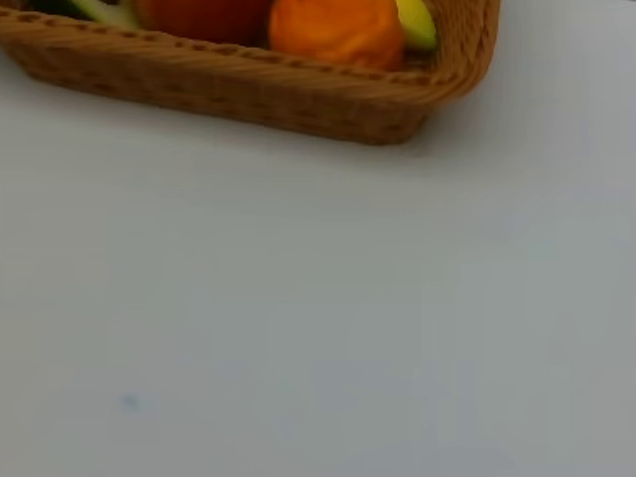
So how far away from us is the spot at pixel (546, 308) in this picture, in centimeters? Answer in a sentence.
The spot at pixel (546, 308) lies at roughly 49 centimeters from the camera.
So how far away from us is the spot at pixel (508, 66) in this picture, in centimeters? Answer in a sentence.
The spot at pixel (508, 66) lies at roughly 62 centimeters from the camera.
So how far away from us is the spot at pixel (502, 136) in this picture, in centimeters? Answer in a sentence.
The spot at pixel (502, 136) lies at roughly 57 centimeters from the camera.
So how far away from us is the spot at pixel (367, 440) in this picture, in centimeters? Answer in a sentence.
The spot at pixel (367, 440) lies at roughly 43 centimeters from the camera.
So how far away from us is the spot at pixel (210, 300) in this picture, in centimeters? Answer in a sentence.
The spot at pixel (210, 300) lies at roughly 48 centimeters from the camera.
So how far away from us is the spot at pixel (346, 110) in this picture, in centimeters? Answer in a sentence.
The spot at pixel (346, 110) lies at roughly 53 centimeters from the camera.
